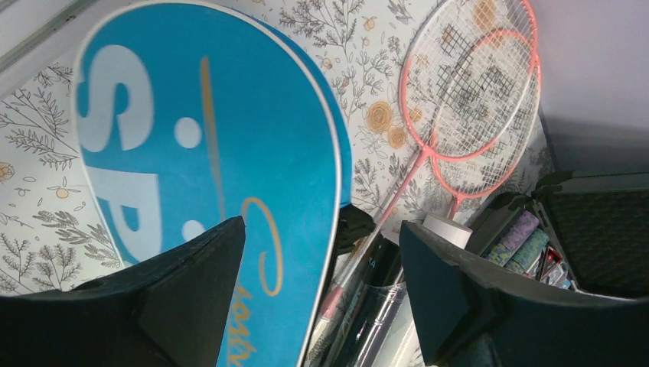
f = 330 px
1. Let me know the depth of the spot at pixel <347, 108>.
0.391 m
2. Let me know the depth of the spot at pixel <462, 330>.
0.081 m
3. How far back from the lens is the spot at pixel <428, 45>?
0.409 m
